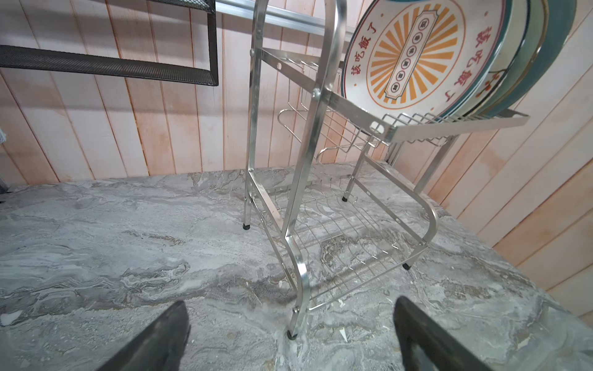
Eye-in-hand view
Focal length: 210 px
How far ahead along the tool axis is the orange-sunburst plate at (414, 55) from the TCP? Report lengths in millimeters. 248
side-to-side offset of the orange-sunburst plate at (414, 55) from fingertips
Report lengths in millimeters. right: 163
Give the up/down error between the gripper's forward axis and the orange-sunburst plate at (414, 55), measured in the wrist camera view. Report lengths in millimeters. up: 114
